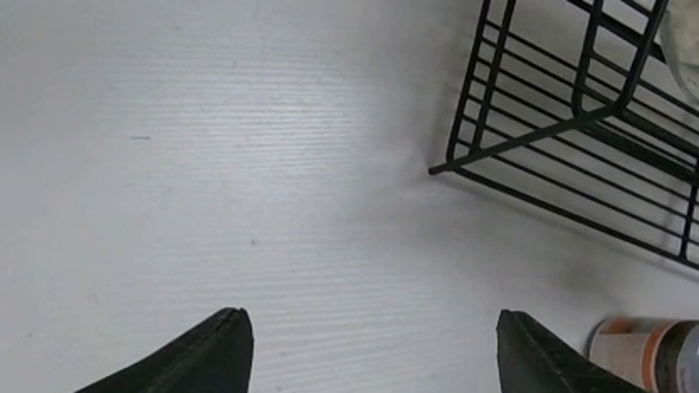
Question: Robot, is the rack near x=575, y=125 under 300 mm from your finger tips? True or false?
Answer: True

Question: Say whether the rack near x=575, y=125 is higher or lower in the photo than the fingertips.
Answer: Higher

